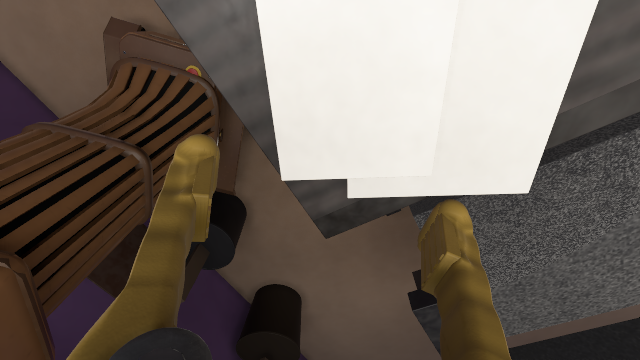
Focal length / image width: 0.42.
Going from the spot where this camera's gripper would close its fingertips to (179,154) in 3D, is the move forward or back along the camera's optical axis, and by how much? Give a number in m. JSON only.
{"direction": "back", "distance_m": 0.027}

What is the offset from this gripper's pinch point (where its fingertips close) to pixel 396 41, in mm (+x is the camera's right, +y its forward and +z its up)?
(69, 129, 136)

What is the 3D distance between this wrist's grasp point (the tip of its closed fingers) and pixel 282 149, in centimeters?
19.8

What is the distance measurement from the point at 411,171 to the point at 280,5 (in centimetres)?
22.0

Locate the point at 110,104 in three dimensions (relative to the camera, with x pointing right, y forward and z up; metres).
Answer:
(-0.550, 0.739, 0.198)

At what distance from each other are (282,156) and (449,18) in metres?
0.213

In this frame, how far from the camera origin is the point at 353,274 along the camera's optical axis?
5.037 feet

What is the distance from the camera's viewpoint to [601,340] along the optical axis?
0.798 m

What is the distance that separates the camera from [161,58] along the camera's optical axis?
2.742 ft

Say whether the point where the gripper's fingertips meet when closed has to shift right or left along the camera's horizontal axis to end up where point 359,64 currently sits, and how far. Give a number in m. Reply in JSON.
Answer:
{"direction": "right", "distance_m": 0.036}

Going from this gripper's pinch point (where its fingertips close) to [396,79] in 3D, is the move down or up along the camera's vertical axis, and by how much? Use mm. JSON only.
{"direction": "up", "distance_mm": 106}

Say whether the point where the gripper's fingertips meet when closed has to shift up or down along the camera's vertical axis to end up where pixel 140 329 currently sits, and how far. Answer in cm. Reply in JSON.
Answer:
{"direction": "down", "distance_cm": 2.3}

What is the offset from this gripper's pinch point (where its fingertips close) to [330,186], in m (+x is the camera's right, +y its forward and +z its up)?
(0.010, 0.216, -0.002)

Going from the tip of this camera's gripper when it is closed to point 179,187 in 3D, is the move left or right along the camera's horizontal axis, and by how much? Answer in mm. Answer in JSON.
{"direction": "left", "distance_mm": 51}

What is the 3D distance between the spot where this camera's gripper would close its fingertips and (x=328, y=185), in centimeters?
21.6

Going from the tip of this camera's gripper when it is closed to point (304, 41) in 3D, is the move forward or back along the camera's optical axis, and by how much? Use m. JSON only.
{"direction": "forward", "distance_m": 0.132}

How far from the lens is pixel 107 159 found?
555mm

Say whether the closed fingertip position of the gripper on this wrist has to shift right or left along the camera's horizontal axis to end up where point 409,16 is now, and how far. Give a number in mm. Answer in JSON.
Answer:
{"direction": "right", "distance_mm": 78}

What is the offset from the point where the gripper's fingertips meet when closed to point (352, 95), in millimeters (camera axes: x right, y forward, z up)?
(30, 155, 93)
